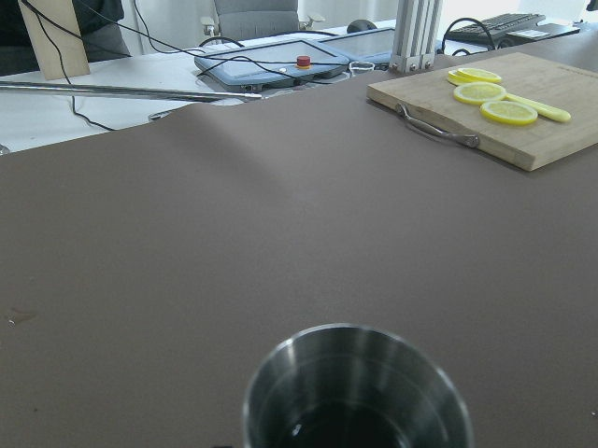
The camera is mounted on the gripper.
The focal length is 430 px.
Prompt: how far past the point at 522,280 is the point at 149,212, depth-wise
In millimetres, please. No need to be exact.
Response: 59 mm.

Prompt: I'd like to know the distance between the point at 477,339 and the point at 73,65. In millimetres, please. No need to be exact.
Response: 1014 mm.

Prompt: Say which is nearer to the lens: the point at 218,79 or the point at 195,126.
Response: The point at 195,126.

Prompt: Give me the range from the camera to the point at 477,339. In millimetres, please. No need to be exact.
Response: 252 mm.

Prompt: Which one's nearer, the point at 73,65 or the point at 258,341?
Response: The point at 258,341.

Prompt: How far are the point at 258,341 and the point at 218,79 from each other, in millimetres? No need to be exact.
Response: 754 mm.

